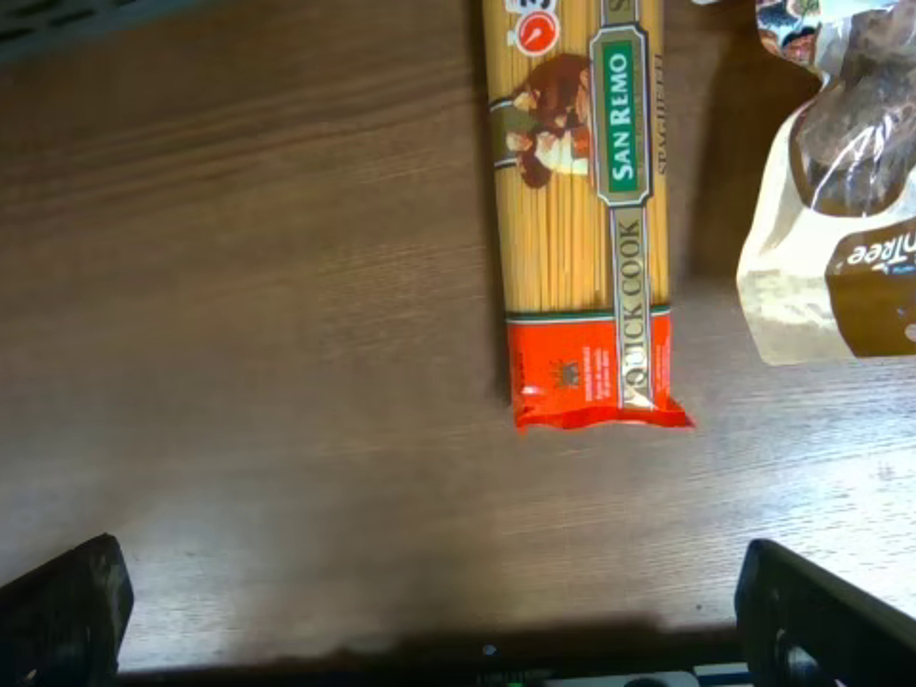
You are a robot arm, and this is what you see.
what in-plane offset gets the end effector aligned with the spaghetti pack at [575, 48] in the wrist cam view
Use inches. Use signs: + is right and up. [+2.5, +3.0]
The packet at [892, 268] is to the right of the end effector, true? Answer yes or no. Yes
Tool tip moves 7in along its heading. Still short of the spaghetti pack at [575, 48] afterwards? Answer yes or no. Yes
How far forward must the end effector still travel before its fingertips draw even with the packet at [892, 268], in inches? 8.0
